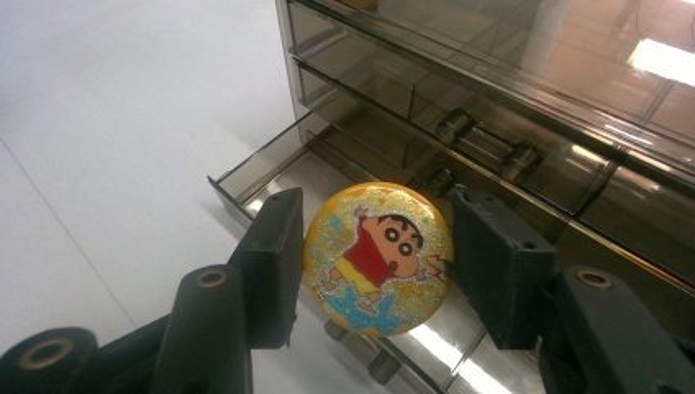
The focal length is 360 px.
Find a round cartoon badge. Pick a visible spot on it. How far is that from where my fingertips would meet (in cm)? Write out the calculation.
Where the fingertips would meet: at (375, 217), depth ≈ 11.2 cm
Round cartoon badge: at (377, 243), depth ≈ 8.4 cm
Ahead = object depth − fingertip depth = 8.4 − 11.2 = -2.8 cm
Right of the fingertips ≈ -0.2 cm
Down from the fingertips ≈ 0.5 cm
Distance = √(ahead² + right² + down²) = √((-2.8)² + (-0.2)² + 0.5²) = 2.9 cm
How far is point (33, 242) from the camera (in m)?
0.20
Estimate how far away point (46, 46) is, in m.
0.32
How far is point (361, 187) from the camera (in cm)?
8.8
